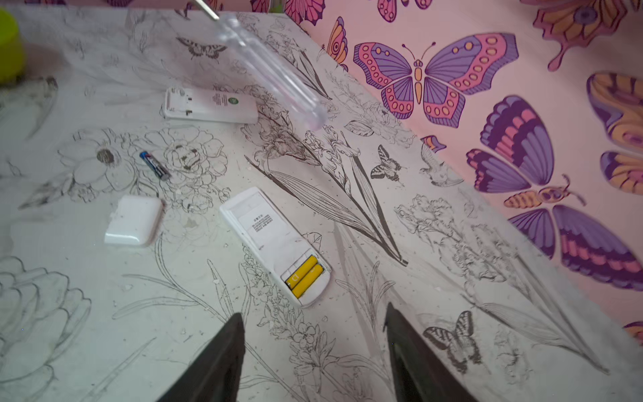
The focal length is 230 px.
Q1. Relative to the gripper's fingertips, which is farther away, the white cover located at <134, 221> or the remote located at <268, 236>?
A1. The white cover

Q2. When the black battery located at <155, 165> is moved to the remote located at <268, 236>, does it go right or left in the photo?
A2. Right

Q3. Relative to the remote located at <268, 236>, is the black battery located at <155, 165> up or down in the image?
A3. Up

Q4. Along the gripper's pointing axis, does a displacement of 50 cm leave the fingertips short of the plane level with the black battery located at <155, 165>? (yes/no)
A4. No

